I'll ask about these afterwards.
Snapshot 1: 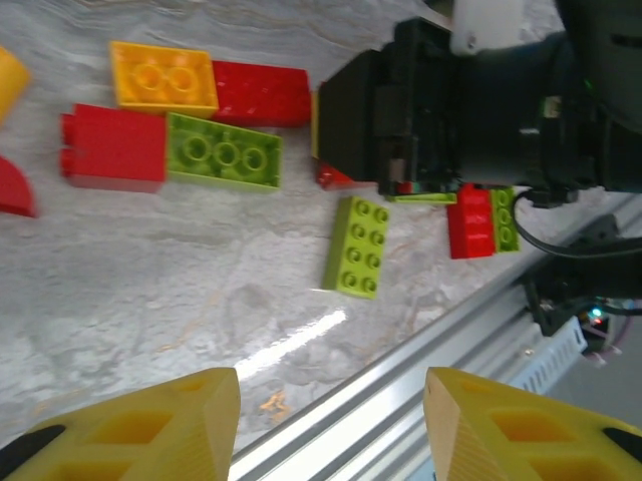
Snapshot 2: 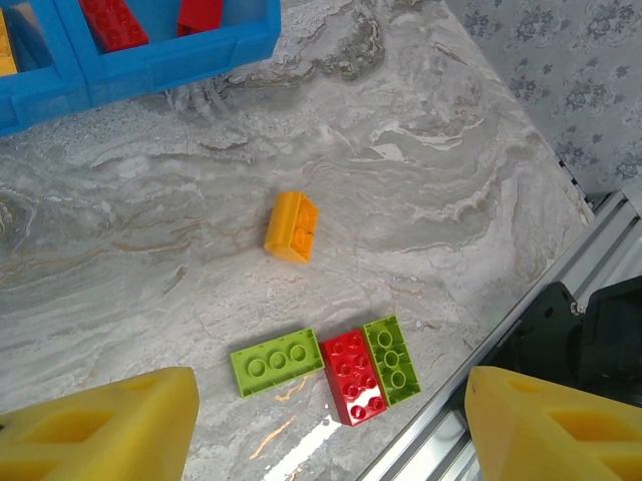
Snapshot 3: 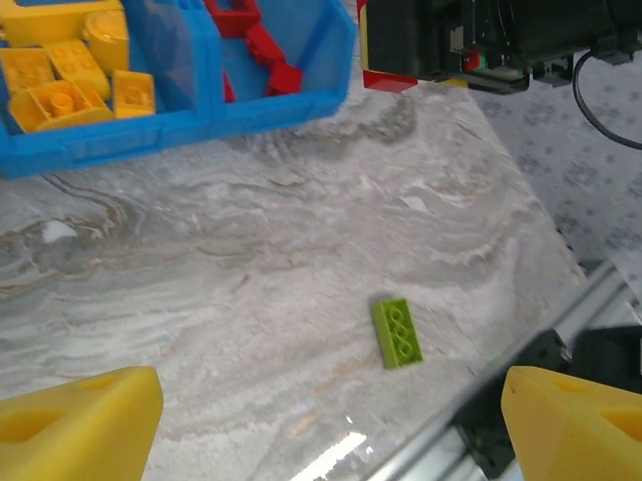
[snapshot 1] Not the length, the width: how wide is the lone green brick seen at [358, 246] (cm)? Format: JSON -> {"result_cm": 3.7}
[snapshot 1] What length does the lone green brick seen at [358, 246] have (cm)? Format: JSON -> {"result_cm": 6.3}
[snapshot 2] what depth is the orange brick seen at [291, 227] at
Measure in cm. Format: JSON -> {"result_cm": 29.0}
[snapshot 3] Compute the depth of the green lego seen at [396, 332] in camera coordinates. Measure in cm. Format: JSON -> {"result_cm": 38.4}
